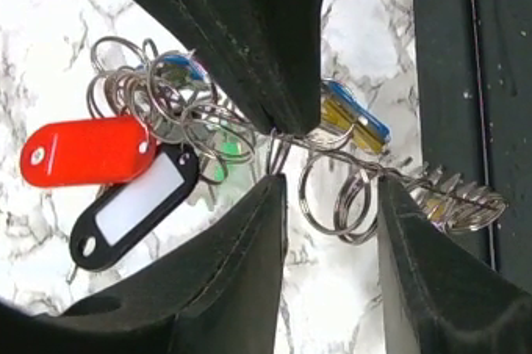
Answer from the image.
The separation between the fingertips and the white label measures 6.9 centimetres.
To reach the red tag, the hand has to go left.
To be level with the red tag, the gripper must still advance 3.1 centimetres.
